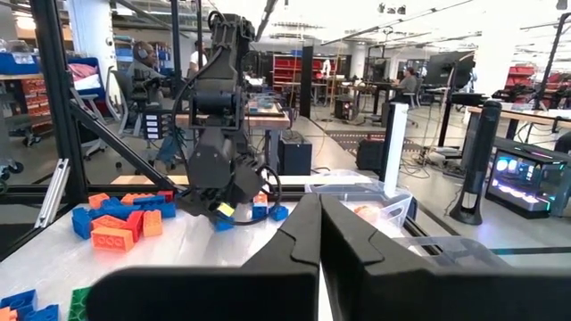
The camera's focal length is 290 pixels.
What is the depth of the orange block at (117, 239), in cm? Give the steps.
True size ≈ 6.8 cm
Edge pixels: (92, 237), (132, 241)
Apparent size = √((132 - 92)² + (241 - 237)²) = 40 px
Distance from the camera = focal length · true size / apparent size = 290 · 6.8 / 40 = 49.3 cm
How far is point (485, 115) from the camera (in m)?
2.223
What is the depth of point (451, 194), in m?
3.002
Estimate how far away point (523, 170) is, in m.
2.773
